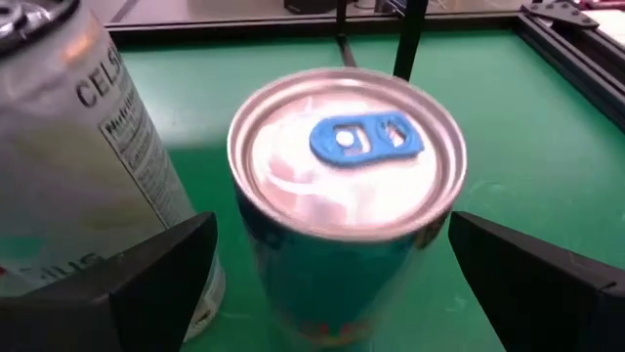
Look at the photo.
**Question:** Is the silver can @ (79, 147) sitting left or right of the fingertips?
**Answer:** left

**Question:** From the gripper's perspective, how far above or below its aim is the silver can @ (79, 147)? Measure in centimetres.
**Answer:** up 3.5

